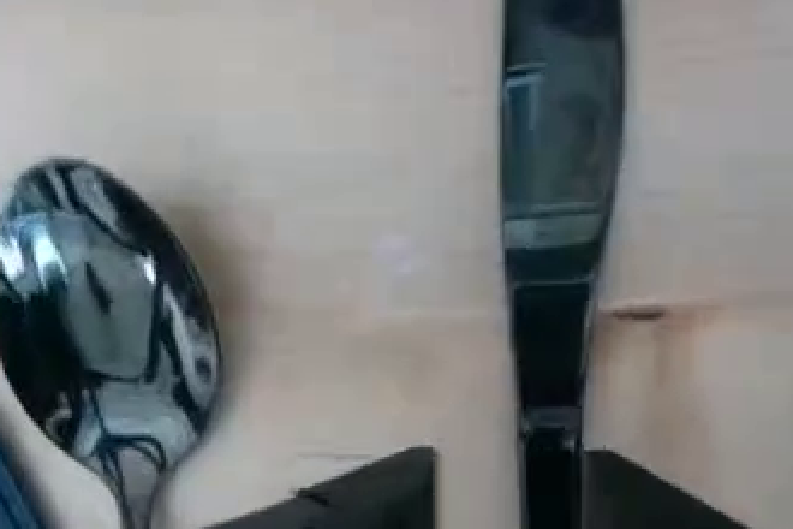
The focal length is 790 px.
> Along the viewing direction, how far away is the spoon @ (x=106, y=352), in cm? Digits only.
12.6
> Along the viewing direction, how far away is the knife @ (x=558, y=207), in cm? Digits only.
12.2
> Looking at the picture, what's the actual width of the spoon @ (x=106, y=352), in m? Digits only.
0.050
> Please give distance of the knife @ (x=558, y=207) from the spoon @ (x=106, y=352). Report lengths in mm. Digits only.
76
